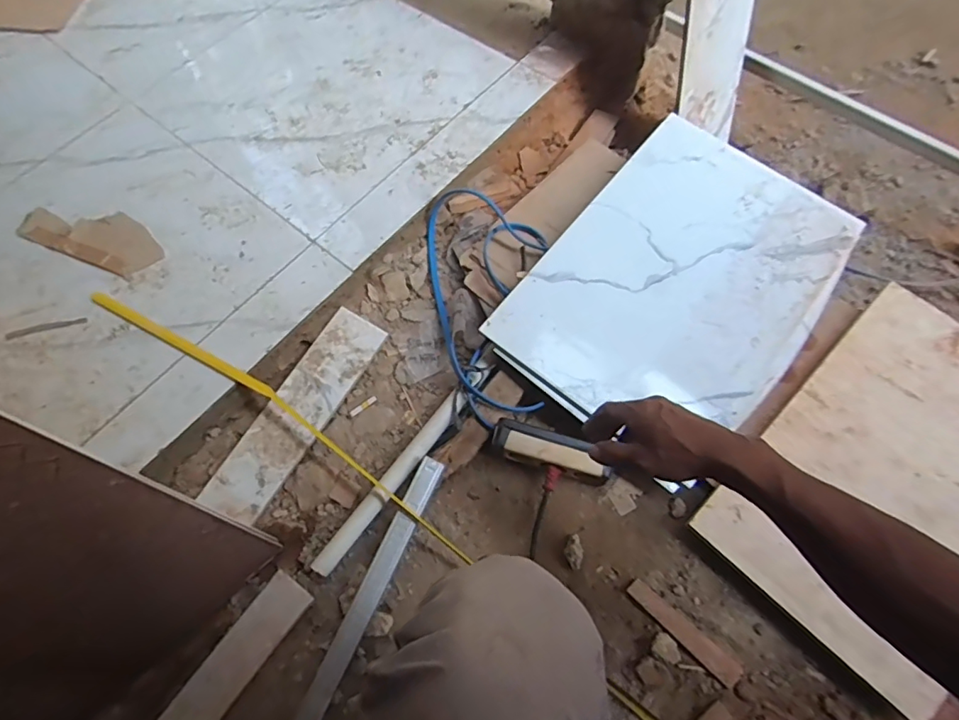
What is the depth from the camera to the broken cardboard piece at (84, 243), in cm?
83.2
